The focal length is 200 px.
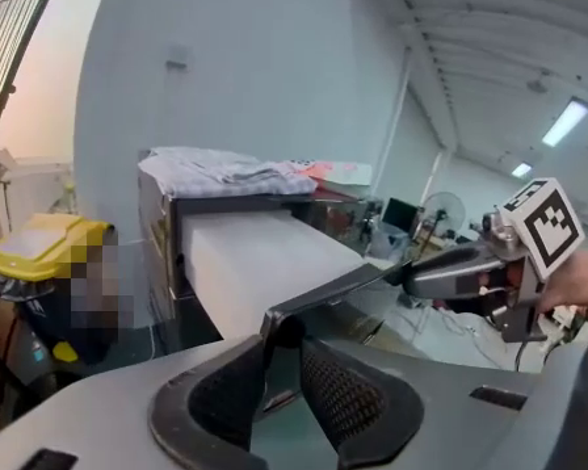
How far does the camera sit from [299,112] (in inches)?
42.55

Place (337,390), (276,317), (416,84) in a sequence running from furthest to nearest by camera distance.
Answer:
(416,84) > (276,317) > (337,390)

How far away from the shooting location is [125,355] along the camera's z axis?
0.64 metres

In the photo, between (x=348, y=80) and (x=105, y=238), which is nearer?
(x=105, y=238)

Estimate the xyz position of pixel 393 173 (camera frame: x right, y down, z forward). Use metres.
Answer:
(1.353, -0.830, 2.528)

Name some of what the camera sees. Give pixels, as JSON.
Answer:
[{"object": "yellow-lidded bin", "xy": [50, 256]}]

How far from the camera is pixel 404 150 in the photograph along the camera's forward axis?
2539mm

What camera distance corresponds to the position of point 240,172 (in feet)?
0.73

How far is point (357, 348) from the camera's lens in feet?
0.27

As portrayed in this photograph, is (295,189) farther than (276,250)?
Yes

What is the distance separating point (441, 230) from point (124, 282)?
444.4 cm

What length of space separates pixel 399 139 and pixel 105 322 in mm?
3217

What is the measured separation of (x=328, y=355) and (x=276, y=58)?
1232 mm

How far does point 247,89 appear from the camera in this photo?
827 millimetres

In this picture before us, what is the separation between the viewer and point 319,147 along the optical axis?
4.306 ft

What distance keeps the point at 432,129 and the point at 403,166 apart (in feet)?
4.77

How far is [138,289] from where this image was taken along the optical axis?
0.72 metres

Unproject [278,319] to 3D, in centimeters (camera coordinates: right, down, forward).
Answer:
(-0.8, 4.5, 10.0)
